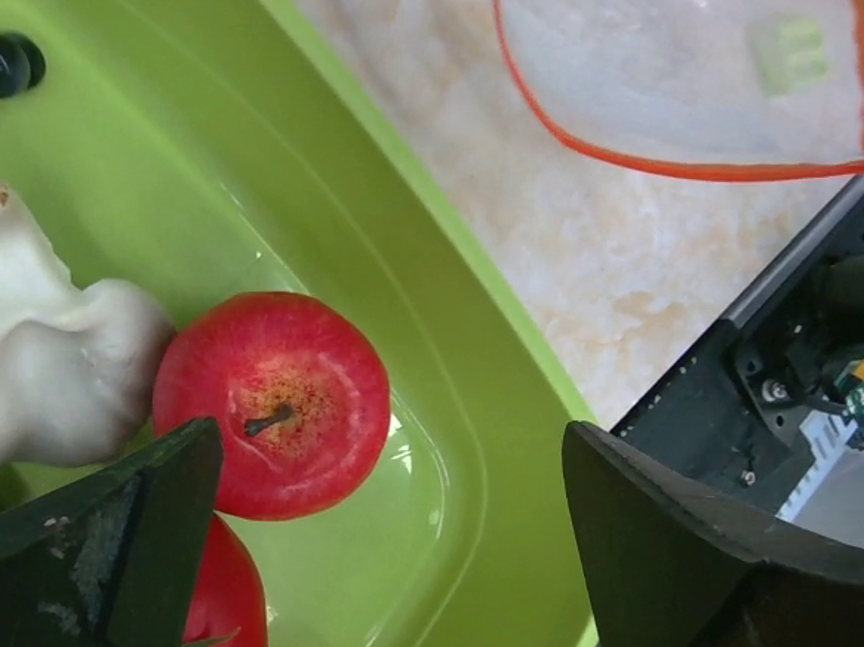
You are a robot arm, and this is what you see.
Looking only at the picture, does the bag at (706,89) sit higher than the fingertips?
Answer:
yes
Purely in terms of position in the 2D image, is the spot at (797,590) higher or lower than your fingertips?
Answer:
lower
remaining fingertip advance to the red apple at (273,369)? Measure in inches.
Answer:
1.5
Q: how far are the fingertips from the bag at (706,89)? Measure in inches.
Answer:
13.2
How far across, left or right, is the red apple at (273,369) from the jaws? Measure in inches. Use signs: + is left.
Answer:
+1.3
